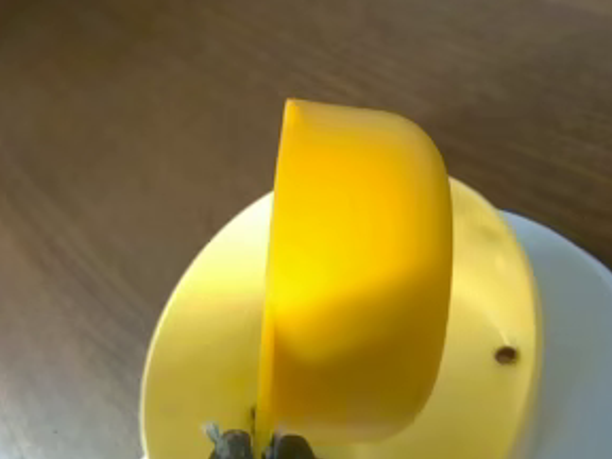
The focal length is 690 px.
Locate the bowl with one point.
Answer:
(481, 419)

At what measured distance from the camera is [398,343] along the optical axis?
0.353ft

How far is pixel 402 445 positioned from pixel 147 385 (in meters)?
0.079

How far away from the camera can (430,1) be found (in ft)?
1.233

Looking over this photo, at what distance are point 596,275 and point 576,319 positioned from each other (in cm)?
1.6

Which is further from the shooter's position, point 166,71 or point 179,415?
point 166,71

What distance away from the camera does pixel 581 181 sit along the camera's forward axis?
277 millimetres

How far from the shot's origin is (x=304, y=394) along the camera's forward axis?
106 millimetres

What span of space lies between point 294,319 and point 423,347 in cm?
2.1

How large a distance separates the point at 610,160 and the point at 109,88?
34.4 centimetres

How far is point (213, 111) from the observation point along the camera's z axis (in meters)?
0.413

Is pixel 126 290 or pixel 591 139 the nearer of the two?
pixel 591 139

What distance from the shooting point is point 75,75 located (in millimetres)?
520

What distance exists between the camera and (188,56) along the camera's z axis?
46.1 centimetres

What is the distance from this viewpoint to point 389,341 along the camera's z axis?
0.107 m

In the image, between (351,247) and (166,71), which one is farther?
(166,71)

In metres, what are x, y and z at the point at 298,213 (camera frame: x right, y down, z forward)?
(-0.001, -0.003, 0.110)

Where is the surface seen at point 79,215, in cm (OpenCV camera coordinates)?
(-14.1, -0.9, 42.1)
